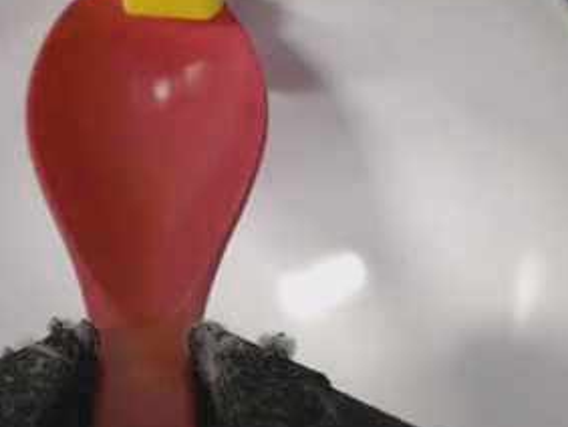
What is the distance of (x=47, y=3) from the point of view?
0.23 m

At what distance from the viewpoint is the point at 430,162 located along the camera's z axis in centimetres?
22.4

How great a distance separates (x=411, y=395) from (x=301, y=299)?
0.094 feet

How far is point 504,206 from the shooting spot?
0.21 m

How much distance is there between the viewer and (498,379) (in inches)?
8.34

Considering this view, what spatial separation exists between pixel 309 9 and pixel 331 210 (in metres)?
0.04

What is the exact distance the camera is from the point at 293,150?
23.8 centimetres

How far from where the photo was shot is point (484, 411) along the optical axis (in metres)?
0.21

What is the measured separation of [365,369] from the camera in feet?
0.76

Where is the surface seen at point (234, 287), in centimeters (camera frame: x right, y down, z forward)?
(-0.9, 1.4, 24.3)

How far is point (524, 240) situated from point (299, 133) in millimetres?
47

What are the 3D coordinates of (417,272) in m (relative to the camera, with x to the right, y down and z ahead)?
(0.023, 0.010, 0.227)

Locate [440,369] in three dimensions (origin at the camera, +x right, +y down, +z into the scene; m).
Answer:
(0.026, 0.026, 0.222)

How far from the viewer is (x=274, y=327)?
0.24 m

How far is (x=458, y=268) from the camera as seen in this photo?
22.1cm
